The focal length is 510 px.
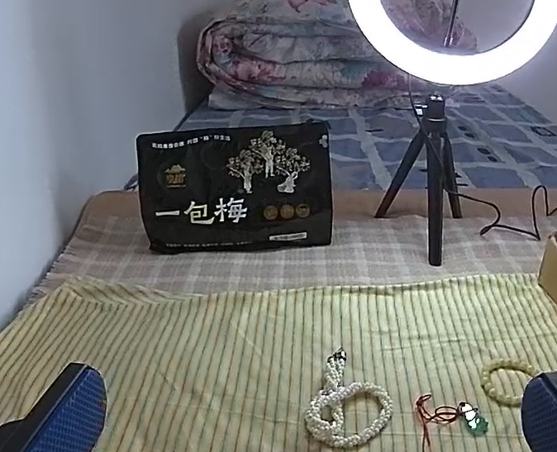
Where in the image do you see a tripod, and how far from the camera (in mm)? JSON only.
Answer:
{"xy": [435, 168], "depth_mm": 604}

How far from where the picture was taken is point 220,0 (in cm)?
165.1

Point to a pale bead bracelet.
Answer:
[506, 382]

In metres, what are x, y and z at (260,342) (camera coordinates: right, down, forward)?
(-0.017, 0.110, 0.475)

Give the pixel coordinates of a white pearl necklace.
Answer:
(346,413)

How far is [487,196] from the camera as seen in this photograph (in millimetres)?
763

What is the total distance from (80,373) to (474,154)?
1025mm

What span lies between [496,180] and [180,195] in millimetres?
569

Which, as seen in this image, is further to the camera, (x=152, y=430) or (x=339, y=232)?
(x=339, y=232)

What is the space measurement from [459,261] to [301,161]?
0.230 m

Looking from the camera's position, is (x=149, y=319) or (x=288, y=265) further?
(x=288, y=265)

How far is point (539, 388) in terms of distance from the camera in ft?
0.310

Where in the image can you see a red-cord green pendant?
[460,419]

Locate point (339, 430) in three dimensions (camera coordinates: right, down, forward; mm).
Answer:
(46, 159, 371)

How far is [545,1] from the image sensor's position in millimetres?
492

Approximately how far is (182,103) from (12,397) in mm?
1057

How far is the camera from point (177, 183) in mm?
612

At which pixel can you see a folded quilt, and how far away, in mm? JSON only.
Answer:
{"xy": [291, 49], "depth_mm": 1273}

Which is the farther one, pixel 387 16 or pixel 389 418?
pixel 387 16

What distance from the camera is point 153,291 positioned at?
54.8 cm

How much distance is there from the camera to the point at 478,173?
0.891m

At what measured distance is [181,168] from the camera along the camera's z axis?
0.610 metres

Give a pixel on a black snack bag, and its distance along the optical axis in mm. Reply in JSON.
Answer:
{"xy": [235, 194], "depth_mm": 619}
